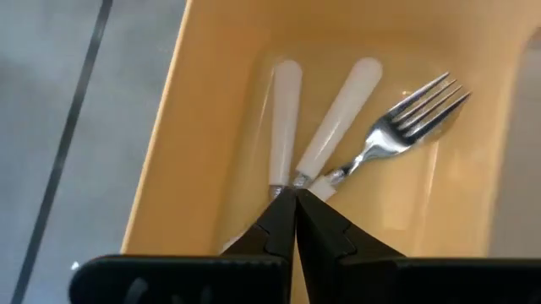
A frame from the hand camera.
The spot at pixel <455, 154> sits 6.1 inches from the camera.
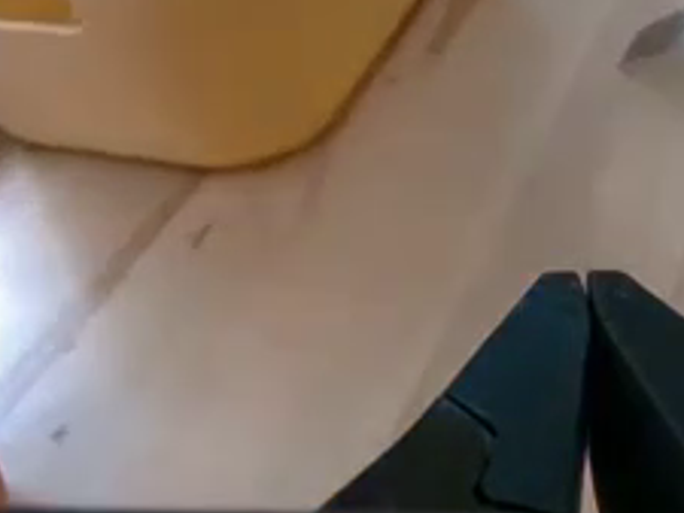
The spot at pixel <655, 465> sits 2.9 inches from the camera.
